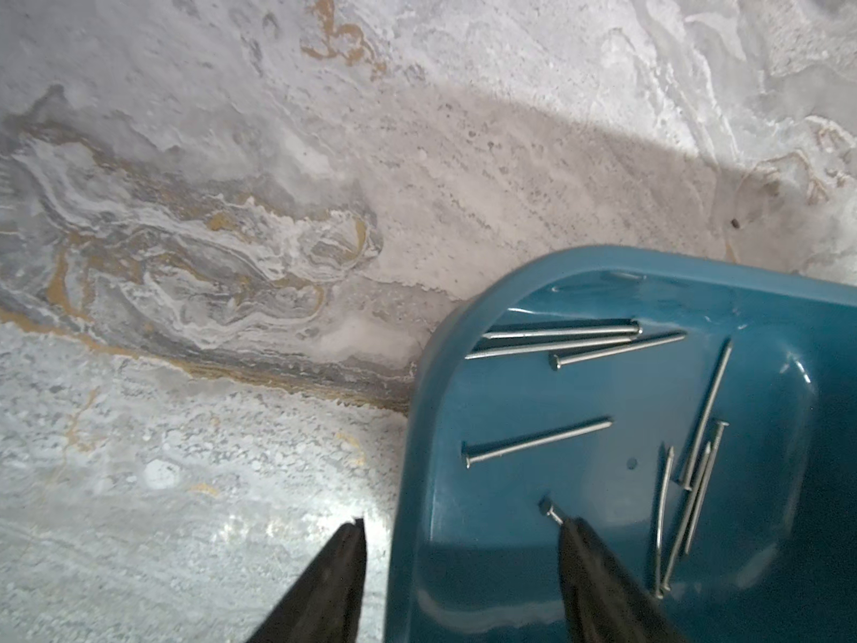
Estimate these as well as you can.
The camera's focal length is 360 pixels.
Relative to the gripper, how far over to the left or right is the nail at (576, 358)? right by 4.8 cm
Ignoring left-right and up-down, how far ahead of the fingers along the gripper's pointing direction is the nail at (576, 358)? 7.0 cm
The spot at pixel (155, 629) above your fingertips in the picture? no
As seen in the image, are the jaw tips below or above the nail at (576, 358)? below
